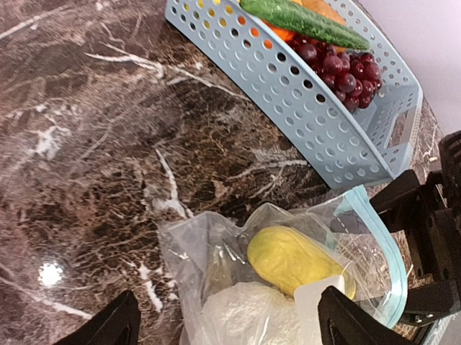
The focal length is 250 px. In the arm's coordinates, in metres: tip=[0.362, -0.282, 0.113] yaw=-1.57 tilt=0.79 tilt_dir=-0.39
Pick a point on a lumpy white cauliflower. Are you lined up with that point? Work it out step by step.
Lumpy white cauliflower: pixel (248, 313)
Where the gripper would land if it went straight down: (185, 278)
Gap right in the image ≈ 0.033 m
Gap up in the image ≈ -0.021 m
Image right, in the arm's axes = (cos(yaw), sin(yaw)) = (cos(-1.57), sin(-1.57)) = (0.001, -1.000)
Image up, in the arm's axes = (-sin(yaw), cos(yaw)) = (1.000, 0.001)
Move = gap right * image right + gap up * image up = 0.033 * (0.001, -1.000) + (-0.021) * (1.000, 0.001) = (-0.021, -0.033) m
Goal = tip + move = (0.362, -0.282) + (-0.021, -0.033) = (0.341, -0.315) m
Distance to move = sqrt((-0.021)^2 + (-0.033)^2) = 0.039 m
Lined up (within 0.02 m)? 0.039 >= 0.02, so no
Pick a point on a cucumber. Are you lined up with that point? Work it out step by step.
Cucumber: pixel (284, 14)
Where the gripper would land if it went straight down: (185, 278)
Gap right in the image ≈ 0.046 m
Gap up in the image ≈ 0.186 m
Image right, in the arm's axes = (cos(yaw), sin(yaw)) = (cos(-1.57), sin(-1.57)) = (0.001, -1.000)
Image up, in the arm's axes = (-sin(yaw), cos(yaw)) = (1.000, 0.001)
Move = gap right * image right + gap up * image up = 0.046 * (0.001, -1.000) + 0.186 * (1.000, 0.001) = (0.186, -0.046) m
Goal = tip + move = (0.362, -0.282) + (0.186, -0.046) = (0.548, -0.328) m
Distance to move = sqrt(0.186^2 + (-0.046)^2) = 0.192 m
Lined up (within 0.02 m)? 0.192 >= 0.02, so no
